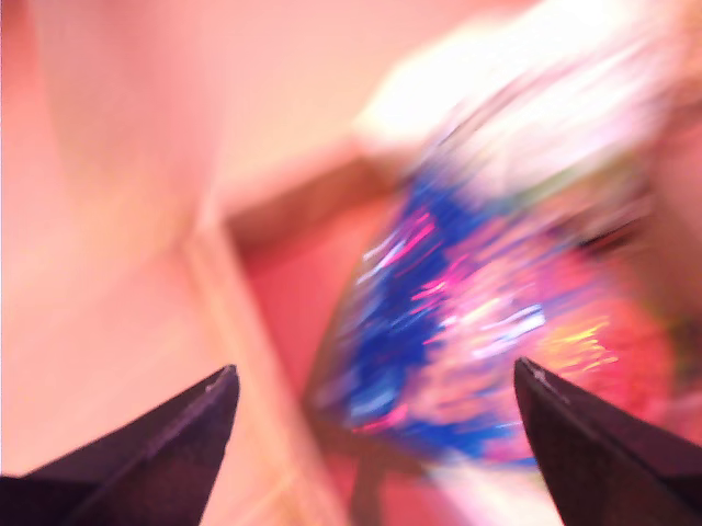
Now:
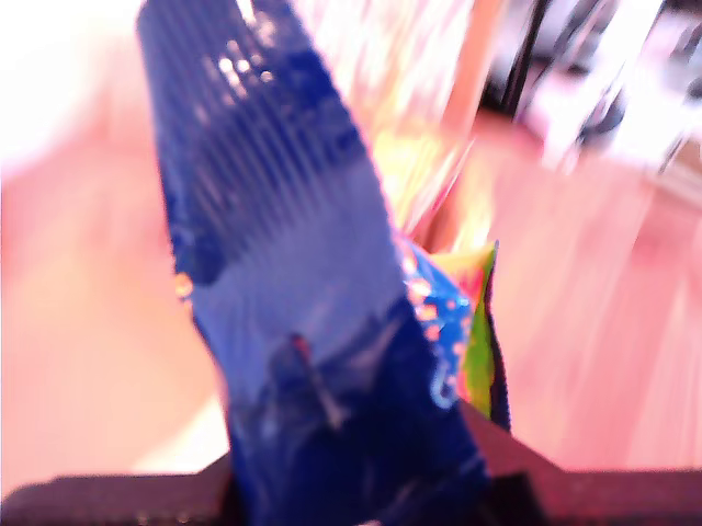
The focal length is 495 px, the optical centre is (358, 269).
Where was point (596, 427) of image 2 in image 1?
out of view
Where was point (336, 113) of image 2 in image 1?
moved
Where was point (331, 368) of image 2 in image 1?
moved
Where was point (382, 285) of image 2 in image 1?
moved
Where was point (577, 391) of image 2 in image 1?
out of view
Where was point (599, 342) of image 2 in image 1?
out of view
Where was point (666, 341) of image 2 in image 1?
out of view
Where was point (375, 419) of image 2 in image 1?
moved
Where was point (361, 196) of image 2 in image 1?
moved
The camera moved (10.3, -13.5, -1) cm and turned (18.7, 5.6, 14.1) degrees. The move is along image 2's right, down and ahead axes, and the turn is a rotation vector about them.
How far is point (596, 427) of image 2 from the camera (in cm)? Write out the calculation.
Same point in image 1: out of view, so can't triangulate
Estimated depth ≈ 37.1 cm
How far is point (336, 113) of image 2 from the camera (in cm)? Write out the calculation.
Same point in image 1: it moved, so can't triangulate
Estimated depth ≈ 6.5 cm
